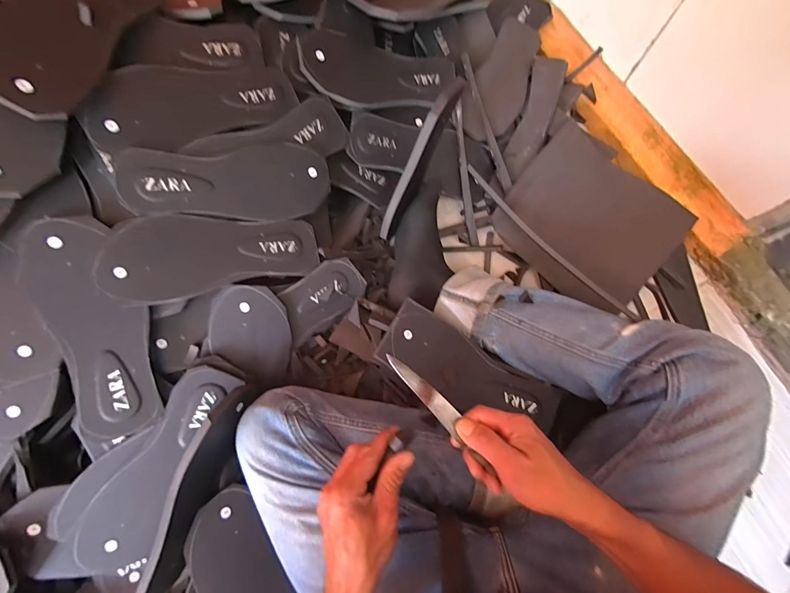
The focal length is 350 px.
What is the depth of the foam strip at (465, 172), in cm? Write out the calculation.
Opposite edges: (458, 100), (473, 246)
Physical span ≈ 24.7 cm
Apparent span = √((473 − 458)² + (246 − 100)²) = 147 px
Distance = focal length × physical span ÷ apparent span = 350 × 24.7 ÷ 147 = 58.8 cm
